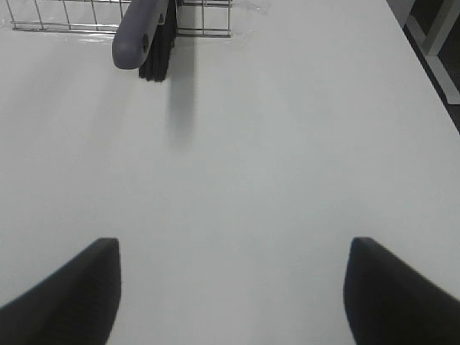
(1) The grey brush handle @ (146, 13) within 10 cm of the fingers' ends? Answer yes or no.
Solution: No.
